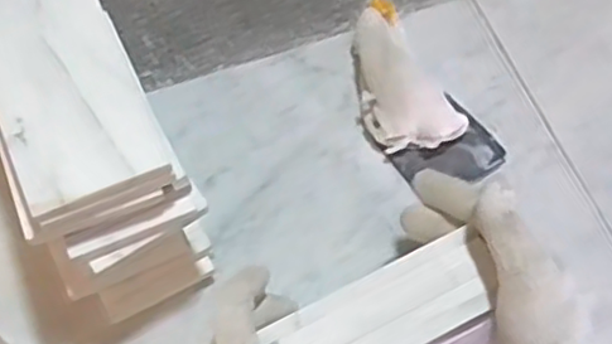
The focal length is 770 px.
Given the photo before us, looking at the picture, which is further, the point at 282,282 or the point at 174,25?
the point at 174,25

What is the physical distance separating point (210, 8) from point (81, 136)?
10.51 inches

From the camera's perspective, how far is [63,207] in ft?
1.252

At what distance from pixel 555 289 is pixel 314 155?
0.208 m

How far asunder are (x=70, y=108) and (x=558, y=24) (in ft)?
1.350

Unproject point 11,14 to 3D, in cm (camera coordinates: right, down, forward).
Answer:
(-16.6, -8.9, 42.5)

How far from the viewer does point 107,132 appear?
1.309 feet

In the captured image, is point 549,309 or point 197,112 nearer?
point 549,309

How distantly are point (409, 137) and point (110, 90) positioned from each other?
234 millimetres

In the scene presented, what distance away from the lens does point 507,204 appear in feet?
1.426

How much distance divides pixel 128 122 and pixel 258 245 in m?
0.165

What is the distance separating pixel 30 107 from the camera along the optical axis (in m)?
0.401

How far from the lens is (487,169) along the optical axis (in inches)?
22.50

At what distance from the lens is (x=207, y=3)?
0.636 m

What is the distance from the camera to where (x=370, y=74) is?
0.573 m

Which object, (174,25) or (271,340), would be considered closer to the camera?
(271,340)

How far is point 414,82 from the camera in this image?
1.855 ft

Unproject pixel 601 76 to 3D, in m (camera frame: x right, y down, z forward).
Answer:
(0.229, -0.074, 0.621)

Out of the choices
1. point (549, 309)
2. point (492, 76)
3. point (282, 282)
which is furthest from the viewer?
point (492, 76)

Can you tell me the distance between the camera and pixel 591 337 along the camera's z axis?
0.412m

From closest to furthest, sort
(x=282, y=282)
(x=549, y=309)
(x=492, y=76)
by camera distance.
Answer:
(x=549, y=309)
(x=282, y=282)
(x=492, y=76)

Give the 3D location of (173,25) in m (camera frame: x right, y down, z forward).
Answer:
(-0.108, -0.119, 0.622)

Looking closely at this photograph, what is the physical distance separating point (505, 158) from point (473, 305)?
0.160 meters
